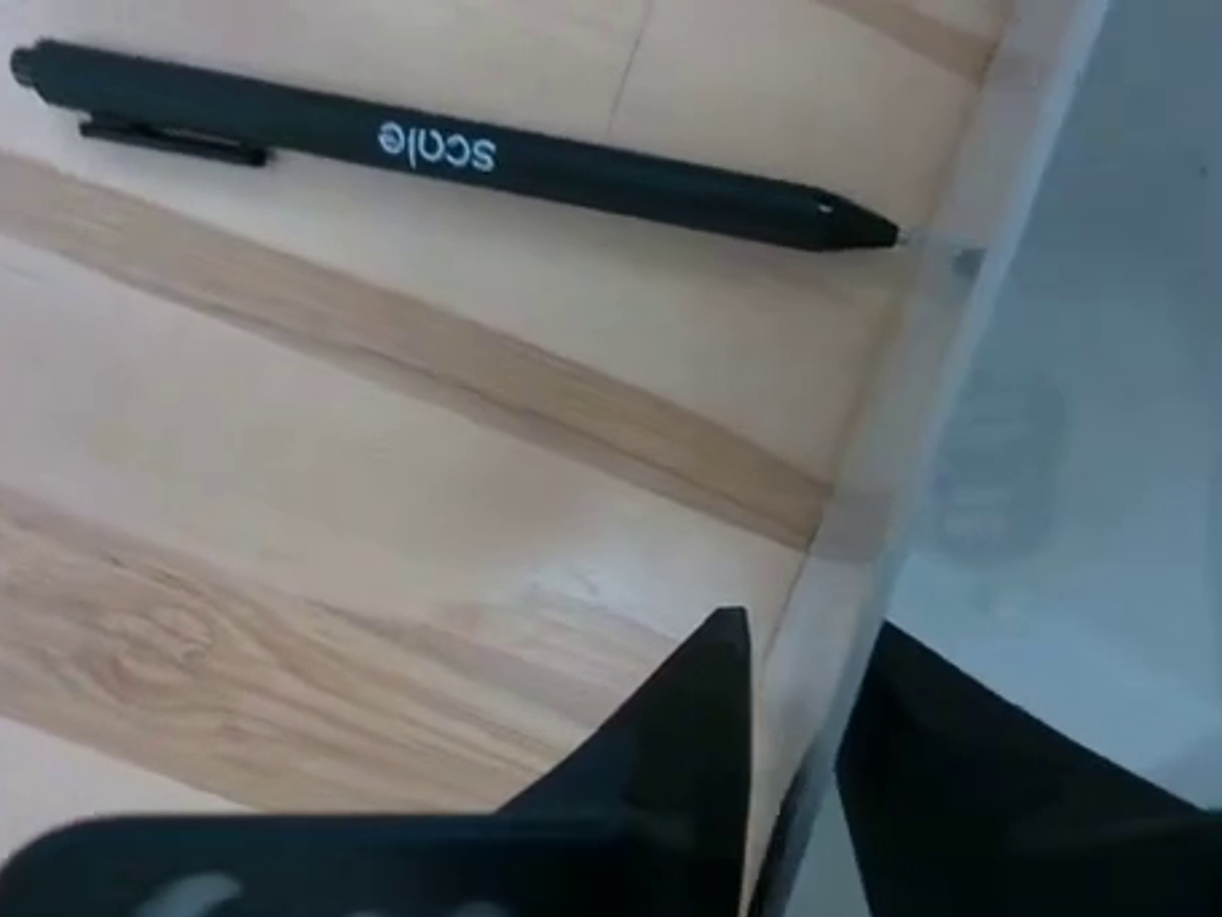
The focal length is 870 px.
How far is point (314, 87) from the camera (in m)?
0.144
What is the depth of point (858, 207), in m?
0.144
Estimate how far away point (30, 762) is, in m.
0.173
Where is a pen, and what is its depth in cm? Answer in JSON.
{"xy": [162, 105], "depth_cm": 14.2}
